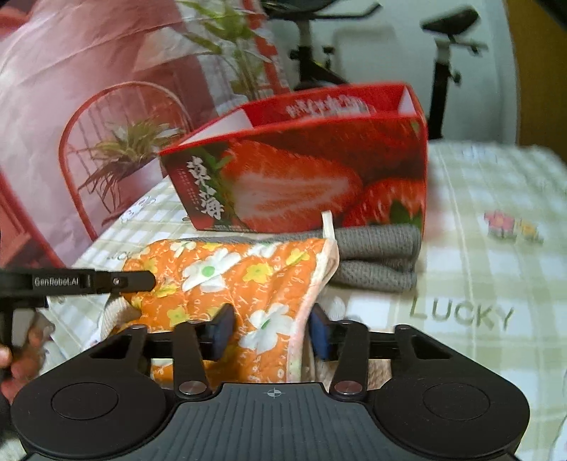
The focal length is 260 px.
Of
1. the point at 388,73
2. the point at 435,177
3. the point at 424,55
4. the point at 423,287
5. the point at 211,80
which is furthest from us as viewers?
the point at 388,73

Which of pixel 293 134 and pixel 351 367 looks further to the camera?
pixel 293 134

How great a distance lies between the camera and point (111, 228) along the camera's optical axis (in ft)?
1.706

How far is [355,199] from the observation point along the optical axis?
239 millimetres

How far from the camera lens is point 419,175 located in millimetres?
194

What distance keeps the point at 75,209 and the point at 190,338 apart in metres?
0.665

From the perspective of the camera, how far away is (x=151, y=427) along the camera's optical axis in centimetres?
4.1

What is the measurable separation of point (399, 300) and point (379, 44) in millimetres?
1290

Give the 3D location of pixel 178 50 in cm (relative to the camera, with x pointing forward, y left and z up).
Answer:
(60.5, 28.1, 60.1)

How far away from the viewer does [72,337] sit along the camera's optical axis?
0.279 metres

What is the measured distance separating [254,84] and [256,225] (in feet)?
2.601

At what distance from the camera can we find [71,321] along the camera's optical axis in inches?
12.09

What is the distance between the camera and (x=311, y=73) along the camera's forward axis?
3.198 ft

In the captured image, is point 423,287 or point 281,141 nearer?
point 423,287

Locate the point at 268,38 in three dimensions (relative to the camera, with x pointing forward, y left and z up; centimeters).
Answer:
(82.1, 0.8, 84.6)

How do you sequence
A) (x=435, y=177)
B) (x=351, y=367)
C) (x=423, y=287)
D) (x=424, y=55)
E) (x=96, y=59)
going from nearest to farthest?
(x=351, y=367) → (x=423, y=287) → (x=435, y=177) → (x=96, y=59) → (x=424, y=55)

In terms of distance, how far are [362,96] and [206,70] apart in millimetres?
602

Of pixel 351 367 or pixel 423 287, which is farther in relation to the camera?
pixel 423 287

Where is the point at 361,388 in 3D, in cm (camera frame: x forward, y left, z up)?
(5.4, -2.2, -3.4)

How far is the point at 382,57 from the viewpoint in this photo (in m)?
0.932

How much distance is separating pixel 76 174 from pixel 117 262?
0.334 m

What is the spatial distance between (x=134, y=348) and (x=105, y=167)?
0.677m

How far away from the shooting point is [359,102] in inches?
14.14
